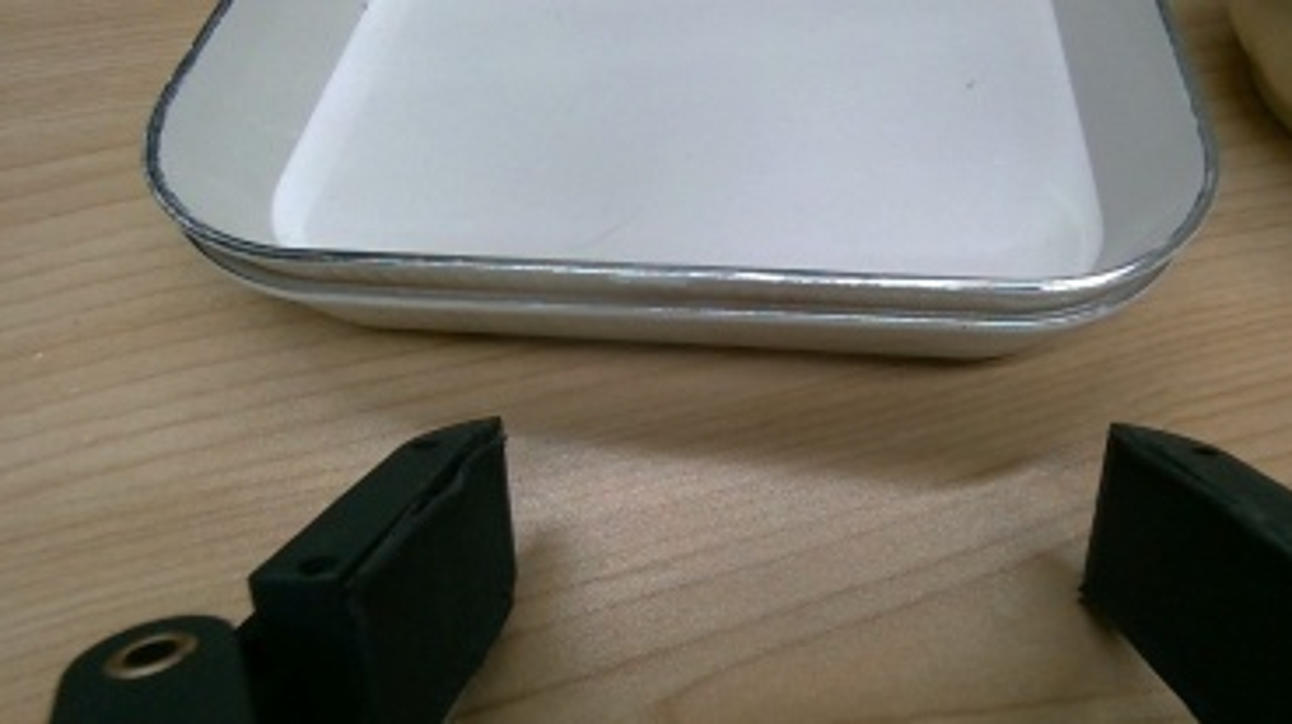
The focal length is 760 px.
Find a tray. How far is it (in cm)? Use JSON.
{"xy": [866, 176], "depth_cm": 13.0}
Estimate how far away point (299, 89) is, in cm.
13.5
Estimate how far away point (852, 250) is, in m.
0.123
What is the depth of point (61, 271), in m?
0.128
